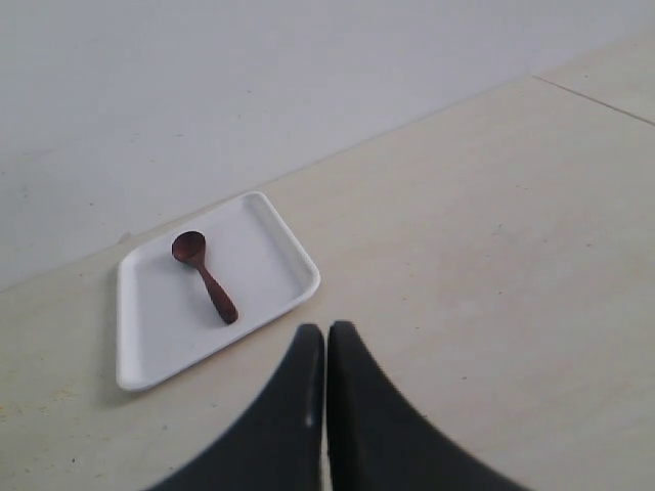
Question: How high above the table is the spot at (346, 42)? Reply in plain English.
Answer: Measured up from the table, the spot at (346, 42) is at 131 millimetres.

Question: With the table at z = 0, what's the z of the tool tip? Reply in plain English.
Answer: The fingertips are 193 millimetres off the table.

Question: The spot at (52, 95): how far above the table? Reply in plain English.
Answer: The spot at (52, 95) is 201 millimetres above the table.

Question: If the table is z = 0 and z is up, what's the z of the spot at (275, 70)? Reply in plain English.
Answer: The spot at (275, 70) is 133 millimetres above the table.

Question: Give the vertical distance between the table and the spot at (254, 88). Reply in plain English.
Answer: The spot at (254, 88) is 122 millimetres above the table.

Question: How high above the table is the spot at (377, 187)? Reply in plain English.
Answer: The spot at (377, 187) is 0 millimetres above the table.

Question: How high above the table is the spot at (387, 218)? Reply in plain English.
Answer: Relative to the table, the height of the spot at (387, 218) is 0 millimetres.

